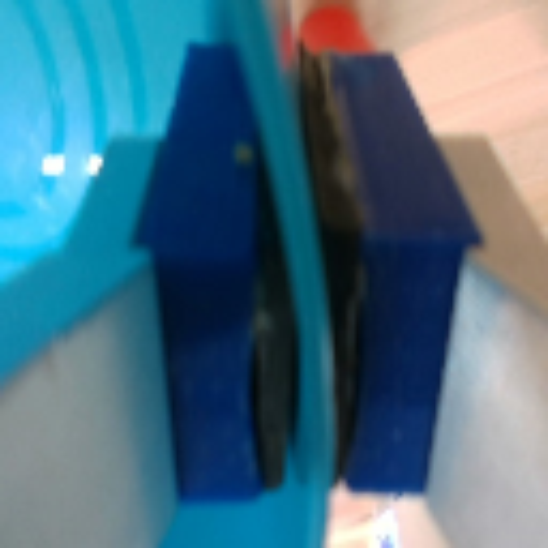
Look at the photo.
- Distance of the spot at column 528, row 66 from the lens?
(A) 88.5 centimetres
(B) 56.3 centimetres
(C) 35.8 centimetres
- (C)
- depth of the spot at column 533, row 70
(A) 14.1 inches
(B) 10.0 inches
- (A)
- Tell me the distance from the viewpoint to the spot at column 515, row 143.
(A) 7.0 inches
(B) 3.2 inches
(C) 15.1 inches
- (C)
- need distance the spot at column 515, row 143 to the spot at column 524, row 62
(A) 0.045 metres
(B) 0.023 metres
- (A)
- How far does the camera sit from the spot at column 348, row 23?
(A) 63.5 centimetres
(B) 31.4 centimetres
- (B)
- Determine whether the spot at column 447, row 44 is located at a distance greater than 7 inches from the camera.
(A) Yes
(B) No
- (A)
